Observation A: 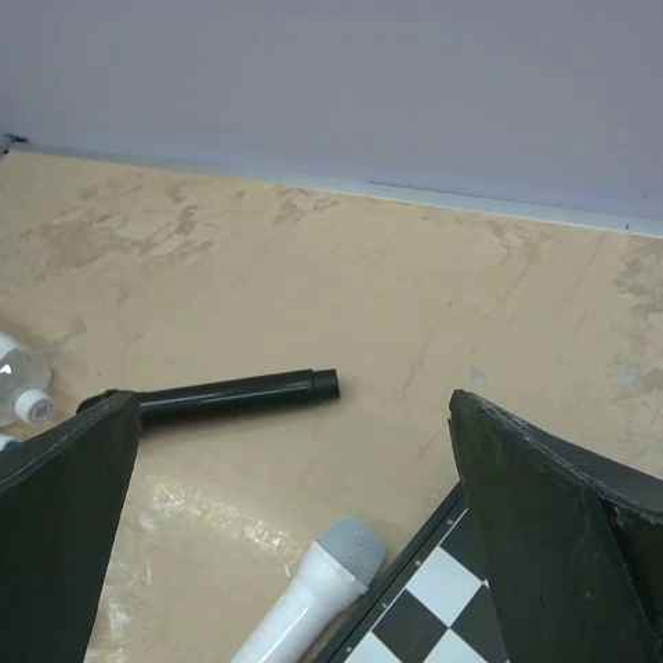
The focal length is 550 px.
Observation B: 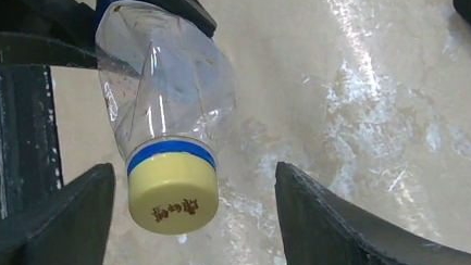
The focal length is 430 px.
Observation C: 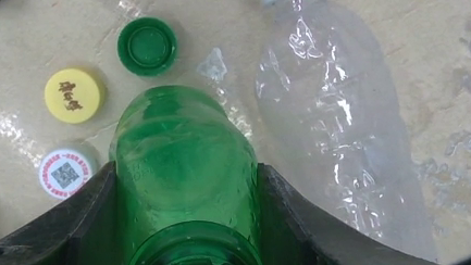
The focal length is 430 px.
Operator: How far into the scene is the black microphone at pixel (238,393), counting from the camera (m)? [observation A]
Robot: 0.462
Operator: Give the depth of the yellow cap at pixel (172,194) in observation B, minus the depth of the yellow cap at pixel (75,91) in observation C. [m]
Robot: -0.088
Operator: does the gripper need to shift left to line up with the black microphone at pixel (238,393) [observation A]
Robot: yes
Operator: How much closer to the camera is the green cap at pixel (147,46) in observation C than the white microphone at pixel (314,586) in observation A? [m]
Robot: 0.132
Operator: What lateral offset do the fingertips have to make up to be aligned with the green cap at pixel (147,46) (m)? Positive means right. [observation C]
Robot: -0.024
